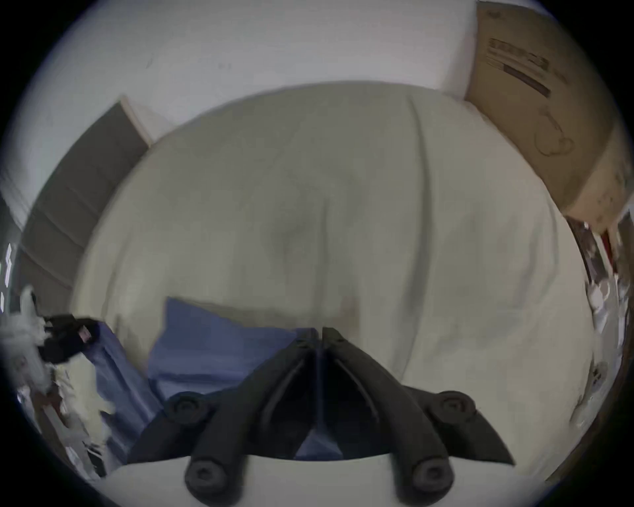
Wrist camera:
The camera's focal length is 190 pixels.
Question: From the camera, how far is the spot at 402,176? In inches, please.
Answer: The depth is 7.8 in.

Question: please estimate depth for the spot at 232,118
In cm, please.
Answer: That's 39.9 cm.

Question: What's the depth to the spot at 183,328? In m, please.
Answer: Looks like 0.158 m.

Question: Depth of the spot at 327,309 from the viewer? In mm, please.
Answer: That's 149 mm.

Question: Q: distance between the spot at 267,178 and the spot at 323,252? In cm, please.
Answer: approx 13.8 cm

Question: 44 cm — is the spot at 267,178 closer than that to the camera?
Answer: yep

